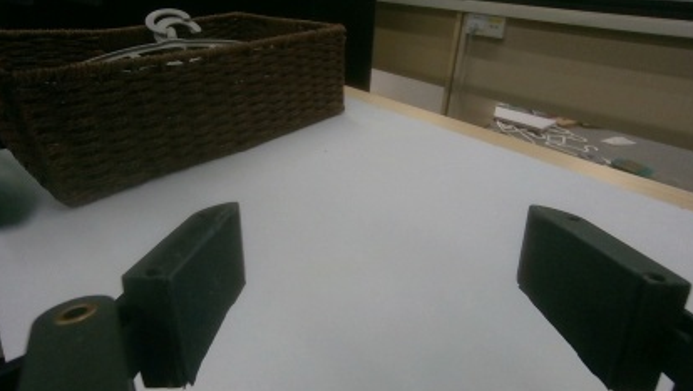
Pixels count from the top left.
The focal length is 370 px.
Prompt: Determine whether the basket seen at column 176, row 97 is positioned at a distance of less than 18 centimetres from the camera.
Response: No

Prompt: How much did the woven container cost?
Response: Can't tell from the photo.

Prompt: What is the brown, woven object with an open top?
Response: It is a wicker-style basket.

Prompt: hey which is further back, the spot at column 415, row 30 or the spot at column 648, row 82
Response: The spot at column 415, row 30

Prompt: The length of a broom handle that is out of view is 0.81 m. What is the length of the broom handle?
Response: 0.81 m

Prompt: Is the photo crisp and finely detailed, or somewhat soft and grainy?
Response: The photo is somewhat soft and grainy.

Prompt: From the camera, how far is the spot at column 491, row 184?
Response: Approx. 39.0 centimetres

